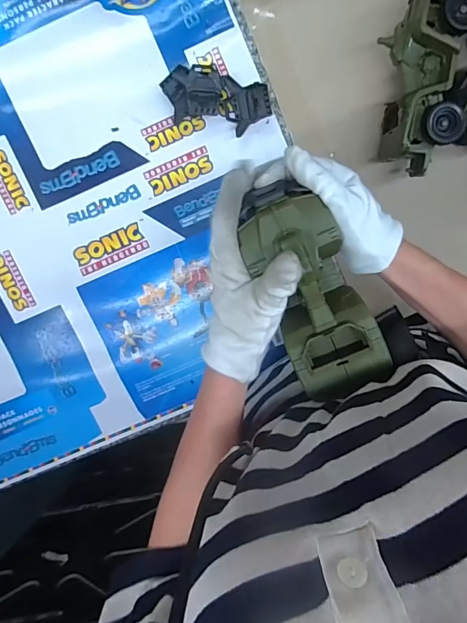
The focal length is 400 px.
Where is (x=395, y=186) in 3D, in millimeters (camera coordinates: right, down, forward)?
(227, -176, 544)

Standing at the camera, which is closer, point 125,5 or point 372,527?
point 372,527

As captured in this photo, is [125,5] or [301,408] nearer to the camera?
[301,408]

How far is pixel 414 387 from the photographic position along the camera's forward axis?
28.2 cm

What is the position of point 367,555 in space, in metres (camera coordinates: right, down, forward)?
(0.061, 0.109, 0.187)

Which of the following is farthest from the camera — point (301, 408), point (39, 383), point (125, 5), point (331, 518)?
point (39, 383)

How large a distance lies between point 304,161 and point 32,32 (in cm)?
40.8

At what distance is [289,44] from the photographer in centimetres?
46.3

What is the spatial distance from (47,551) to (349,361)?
2.727ft

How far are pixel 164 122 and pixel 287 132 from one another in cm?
15.5

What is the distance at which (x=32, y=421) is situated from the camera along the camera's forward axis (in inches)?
22.90

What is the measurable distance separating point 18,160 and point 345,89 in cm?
42.0

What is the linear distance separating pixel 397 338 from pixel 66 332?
0.421 m

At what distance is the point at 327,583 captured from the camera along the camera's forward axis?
0.592 ft

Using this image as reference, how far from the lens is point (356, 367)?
0.339 meters

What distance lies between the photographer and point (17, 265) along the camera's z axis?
0.539 m

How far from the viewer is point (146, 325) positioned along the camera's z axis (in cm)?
55.0

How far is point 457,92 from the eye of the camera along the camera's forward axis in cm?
42.0

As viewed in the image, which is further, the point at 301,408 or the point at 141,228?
the point at 141,228

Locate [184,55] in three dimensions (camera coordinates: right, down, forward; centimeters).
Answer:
(-6.0, -31.4, 47.4)

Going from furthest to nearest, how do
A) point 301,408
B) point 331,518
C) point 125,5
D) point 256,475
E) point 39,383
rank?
point 39,383, point 125,5, point 301,408, point 256,475, point 331,518

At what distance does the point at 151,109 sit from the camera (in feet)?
1.599

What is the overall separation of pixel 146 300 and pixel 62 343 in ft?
0.421
